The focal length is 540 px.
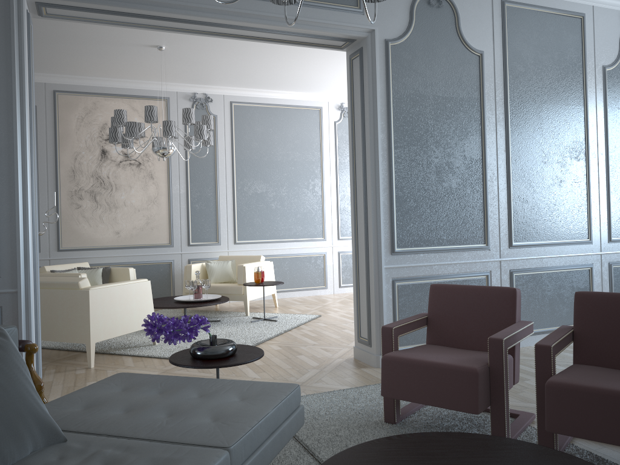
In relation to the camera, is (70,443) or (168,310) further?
(168,310)

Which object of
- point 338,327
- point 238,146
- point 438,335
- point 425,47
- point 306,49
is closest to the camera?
point 438,335

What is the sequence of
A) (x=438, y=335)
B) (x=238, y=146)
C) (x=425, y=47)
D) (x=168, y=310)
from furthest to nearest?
(x=238, y=146) → (x=168, y=310) → (x=425, y=47) → (x=438, y=335)

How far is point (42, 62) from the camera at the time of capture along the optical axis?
5613 mm

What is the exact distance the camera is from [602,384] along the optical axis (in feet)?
6.15

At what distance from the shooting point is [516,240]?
3991mm

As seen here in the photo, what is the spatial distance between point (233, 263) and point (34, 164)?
3.63 metres

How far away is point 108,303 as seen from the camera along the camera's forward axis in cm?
395

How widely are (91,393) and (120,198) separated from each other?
477cm

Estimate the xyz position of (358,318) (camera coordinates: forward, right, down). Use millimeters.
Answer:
(3749, 336, 664)

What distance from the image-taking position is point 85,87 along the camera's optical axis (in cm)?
625

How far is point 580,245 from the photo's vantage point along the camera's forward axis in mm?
4238

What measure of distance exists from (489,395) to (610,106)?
127 inches

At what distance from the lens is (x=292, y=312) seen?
5.96 m

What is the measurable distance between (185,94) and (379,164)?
154 inches

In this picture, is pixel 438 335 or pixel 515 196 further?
pixel 515 196

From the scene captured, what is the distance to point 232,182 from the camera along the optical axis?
6.90m

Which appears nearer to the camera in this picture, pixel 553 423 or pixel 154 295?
pixel 553 423

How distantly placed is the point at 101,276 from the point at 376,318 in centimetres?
344

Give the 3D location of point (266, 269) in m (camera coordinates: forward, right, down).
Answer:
(6.19, -0.50, 0.54)

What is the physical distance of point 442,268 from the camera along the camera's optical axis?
147 inches

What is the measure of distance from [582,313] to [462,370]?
62 centimetres

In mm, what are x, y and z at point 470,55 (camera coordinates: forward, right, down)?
(3857, 1155, -1205)
